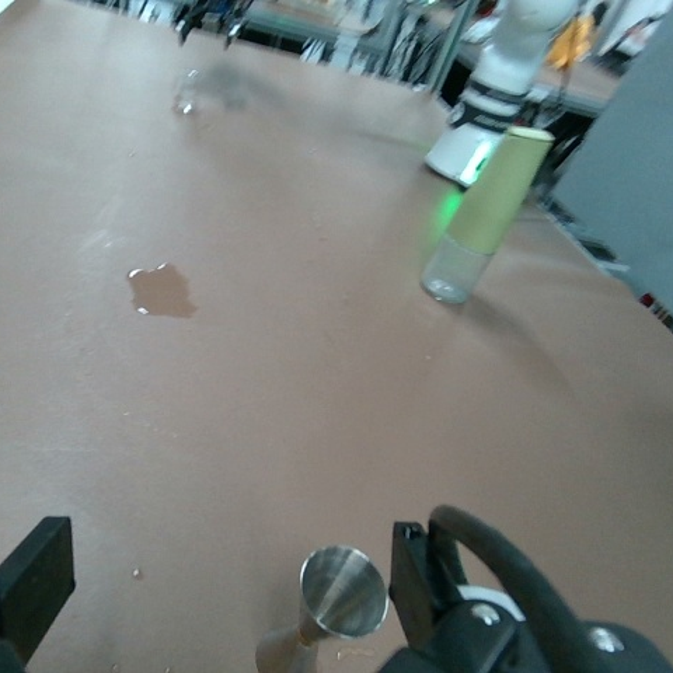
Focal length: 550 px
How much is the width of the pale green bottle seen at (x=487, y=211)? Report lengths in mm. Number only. 69
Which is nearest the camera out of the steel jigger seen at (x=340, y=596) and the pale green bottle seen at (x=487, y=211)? steel jigger
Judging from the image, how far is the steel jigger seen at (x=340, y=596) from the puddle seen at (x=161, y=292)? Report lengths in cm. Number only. 40.9
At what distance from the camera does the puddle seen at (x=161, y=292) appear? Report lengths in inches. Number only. 24.5
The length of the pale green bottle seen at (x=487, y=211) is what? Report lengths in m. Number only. 0.240
